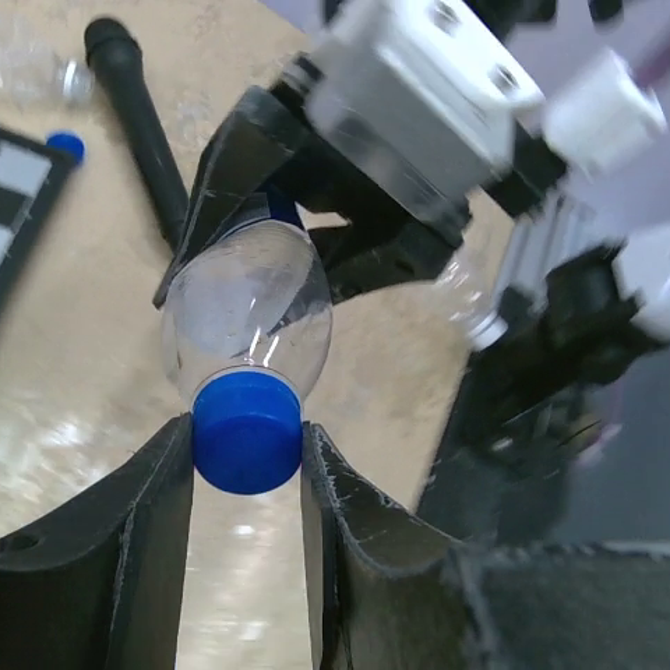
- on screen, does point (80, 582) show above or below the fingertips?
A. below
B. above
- A
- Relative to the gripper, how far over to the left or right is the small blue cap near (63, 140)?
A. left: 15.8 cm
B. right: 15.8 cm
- A
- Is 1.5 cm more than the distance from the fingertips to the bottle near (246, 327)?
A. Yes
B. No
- B
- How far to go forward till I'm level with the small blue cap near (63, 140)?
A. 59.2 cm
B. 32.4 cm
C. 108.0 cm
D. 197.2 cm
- B
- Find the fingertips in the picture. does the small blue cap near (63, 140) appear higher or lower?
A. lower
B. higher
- B
